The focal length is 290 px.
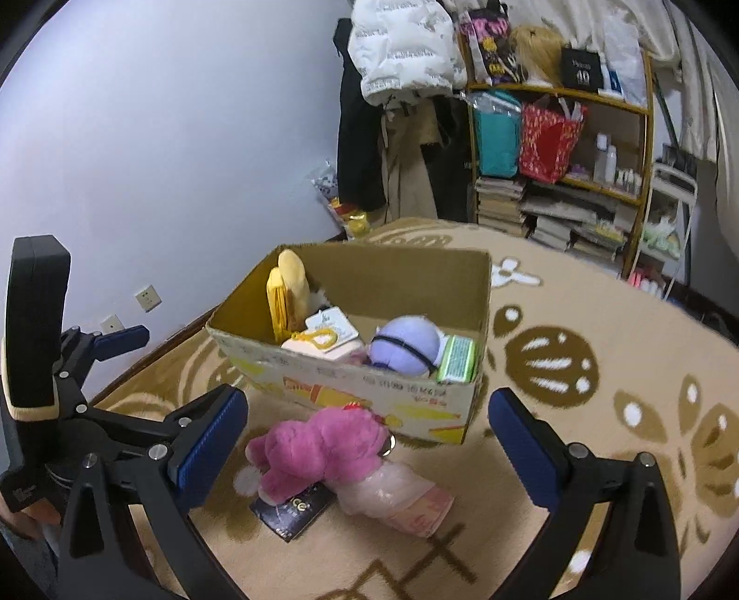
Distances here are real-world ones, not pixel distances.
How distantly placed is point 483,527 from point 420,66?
960mm

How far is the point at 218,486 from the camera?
0.701 ft

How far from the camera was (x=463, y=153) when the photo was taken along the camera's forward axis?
1055 mm

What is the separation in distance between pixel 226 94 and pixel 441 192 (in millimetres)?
956

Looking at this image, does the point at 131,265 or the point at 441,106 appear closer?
the point at 131,265

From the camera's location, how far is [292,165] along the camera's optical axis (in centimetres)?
110.0

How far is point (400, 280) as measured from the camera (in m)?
0.30

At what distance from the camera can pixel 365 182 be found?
1.06 metres

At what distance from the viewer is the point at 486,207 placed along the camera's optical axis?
103.1 centimetres

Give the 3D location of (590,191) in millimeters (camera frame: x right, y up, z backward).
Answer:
(782, 390, -740)

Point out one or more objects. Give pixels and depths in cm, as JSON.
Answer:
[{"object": "dark flat packet", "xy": [294, 508], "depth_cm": 18.2}, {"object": "patterned carpet", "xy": [602, 417], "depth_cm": 19.8}]

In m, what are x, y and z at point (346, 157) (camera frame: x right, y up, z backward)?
(-0.089, 0.553, -1.019)

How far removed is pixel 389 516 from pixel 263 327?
0.792 ft

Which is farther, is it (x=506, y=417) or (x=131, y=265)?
(x=131, y=265)

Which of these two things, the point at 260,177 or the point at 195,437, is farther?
the point at 260,177

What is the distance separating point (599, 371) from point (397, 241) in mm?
426

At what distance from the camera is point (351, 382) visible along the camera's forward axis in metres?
0.20

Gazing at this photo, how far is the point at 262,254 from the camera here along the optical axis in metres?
1.19
